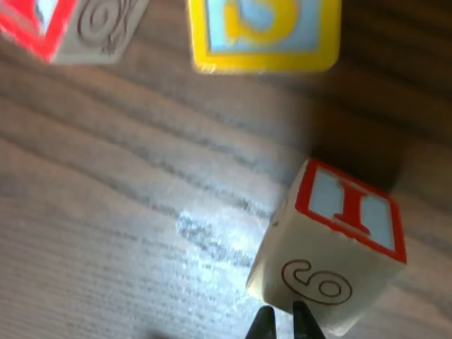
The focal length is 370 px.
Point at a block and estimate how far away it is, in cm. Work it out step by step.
Position in the image: (255, 35)
Opposite edges: (192, 37), (339, 37)
Size in the image = 339 - 192 = 147 px
Real size ≈ 2.9 cm
Distance from the camera = focal length · real size / size in the image = 370 · 2.9 / 147 = 7.3 cm
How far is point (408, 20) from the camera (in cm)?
9.4
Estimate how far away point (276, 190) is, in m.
0.115
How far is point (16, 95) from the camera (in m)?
0.115
